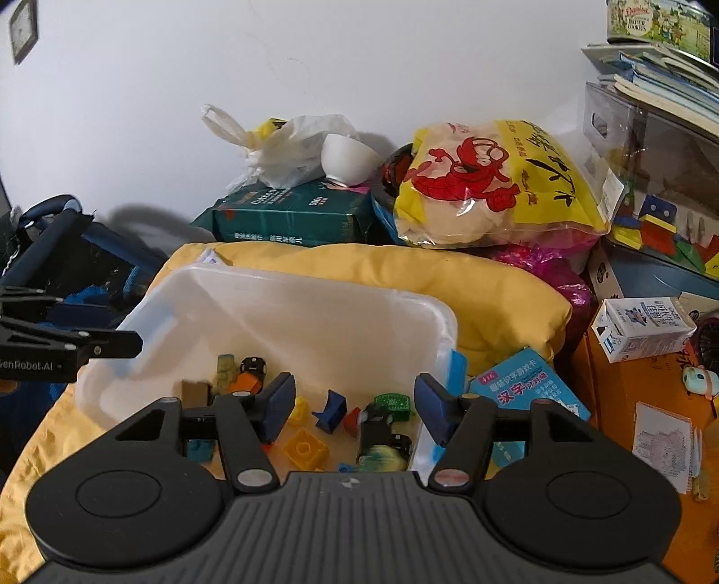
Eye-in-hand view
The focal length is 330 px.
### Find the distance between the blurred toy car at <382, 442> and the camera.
28.1 centimetres.

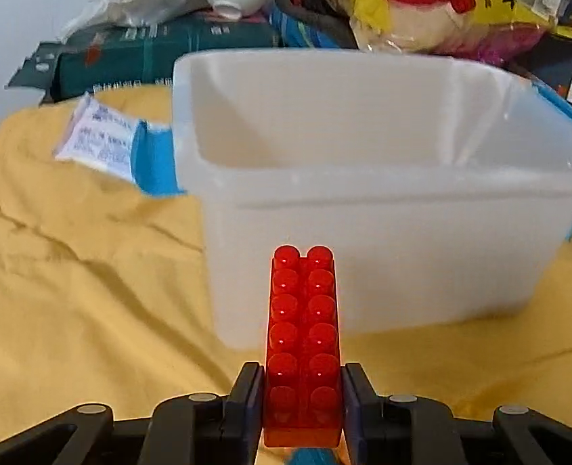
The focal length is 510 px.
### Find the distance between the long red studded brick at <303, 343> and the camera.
14.9 centimetres.

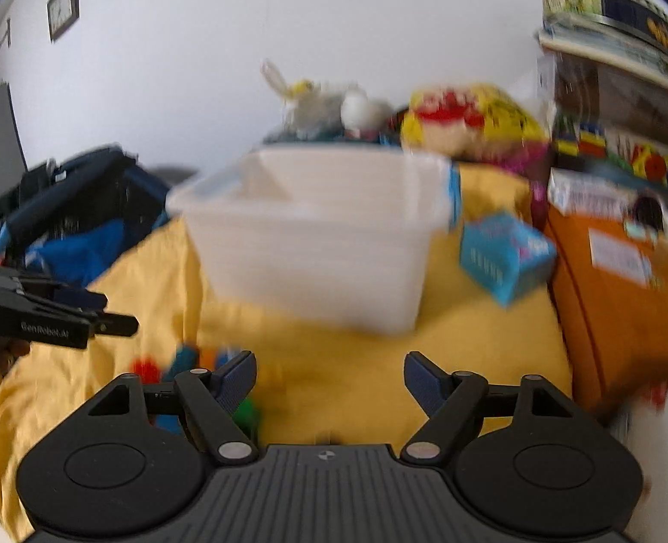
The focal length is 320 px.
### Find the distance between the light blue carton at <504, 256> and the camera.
32.0 centimetres.

